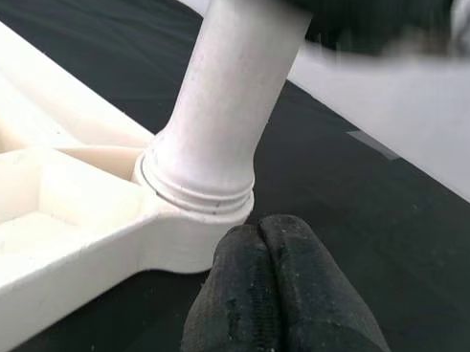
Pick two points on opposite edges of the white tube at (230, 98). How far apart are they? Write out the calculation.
Real span ≈ 4.3 cm
Edges: (185, 79), (269, 115)
Apparent span = √((269 - 185)² + (115 - 79)²) = 91 px
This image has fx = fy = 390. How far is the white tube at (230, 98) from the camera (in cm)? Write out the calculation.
Depth = focal length · real span / apparent span = 390 · 4.3 / 91 = 18.4 cm
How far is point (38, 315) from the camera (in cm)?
16.0
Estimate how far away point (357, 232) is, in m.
0.328
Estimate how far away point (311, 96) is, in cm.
56.4
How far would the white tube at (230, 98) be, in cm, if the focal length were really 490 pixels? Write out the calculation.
Depth = focal length · real span / apparent span = 490 · 4.3 / 91 = 23.2 cm
